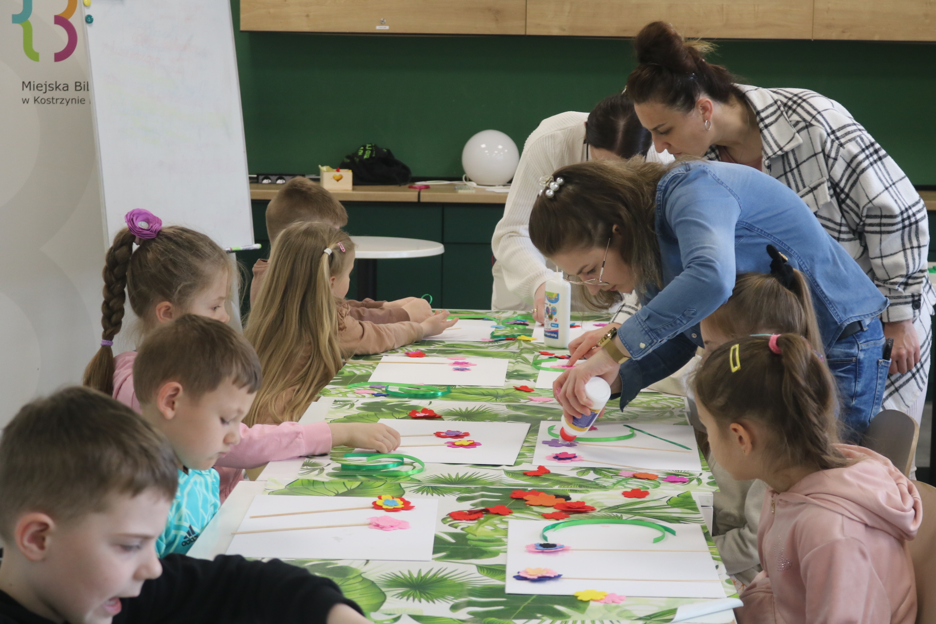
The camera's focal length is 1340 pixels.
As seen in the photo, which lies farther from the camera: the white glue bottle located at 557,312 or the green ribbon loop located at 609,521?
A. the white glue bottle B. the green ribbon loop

A.

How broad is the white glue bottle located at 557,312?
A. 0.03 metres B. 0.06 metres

B.

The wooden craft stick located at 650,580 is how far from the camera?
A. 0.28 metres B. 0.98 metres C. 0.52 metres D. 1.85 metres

D.

